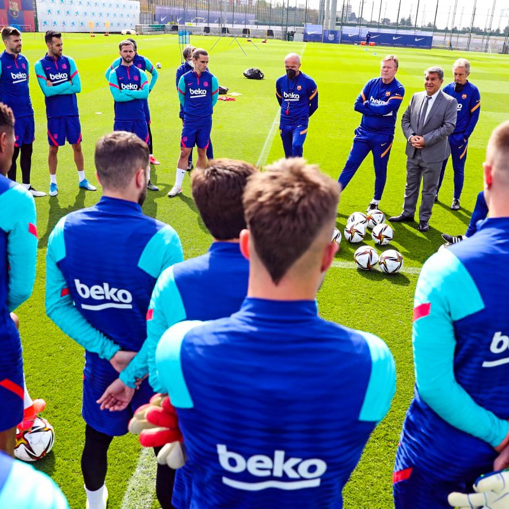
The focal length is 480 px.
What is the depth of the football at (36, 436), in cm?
339.6
